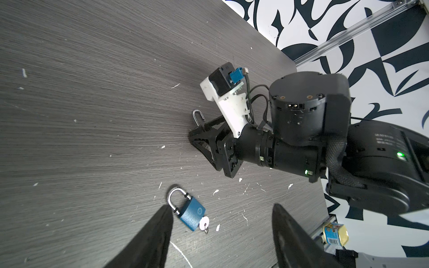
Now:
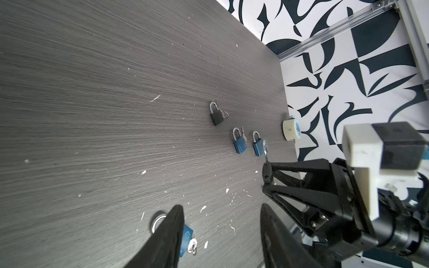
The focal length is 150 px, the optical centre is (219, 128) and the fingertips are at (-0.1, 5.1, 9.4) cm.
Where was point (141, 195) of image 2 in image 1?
[160, 167]
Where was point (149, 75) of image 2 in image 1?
[171, 66]
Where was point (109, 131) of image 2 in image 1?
[136, 107]
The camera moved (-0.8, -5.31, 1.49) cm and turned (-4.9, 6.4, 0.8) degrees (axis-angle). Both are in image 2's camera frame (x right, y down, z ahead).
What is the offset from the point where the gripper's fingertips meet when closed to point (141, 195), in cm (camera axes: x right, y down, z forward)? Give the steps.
Same point in image 1: (160, 167)
Lens distortion: small
Without the rotation = (160, 167) rotated by (4.9, -6.4, -0.8) degrees = (142, 156)
Parallax in y = 156 - 195 = -39 px
Pixels from centre = 156 - 128 = 28 px
Depth = (focal length * move down - pixels from centre * move ahead) / parallax = (150 * (-5.31) - 28 * 1.49) / (-39) = (-796.5 - 41.72) / (-39) = -838.22 / (-39) = 21.5 cm
Right of the camera: about -11.3 cm
Down from the camera: about 9.1 cm
Offset = (right, down, depth) - fingertips = (-11.3, 9.1, 21.5) - (-0.1, 5.1, 9.4) = (-11.2, 4.0, 12.1) cm
If I closed now, would that point be between the fingertips? no
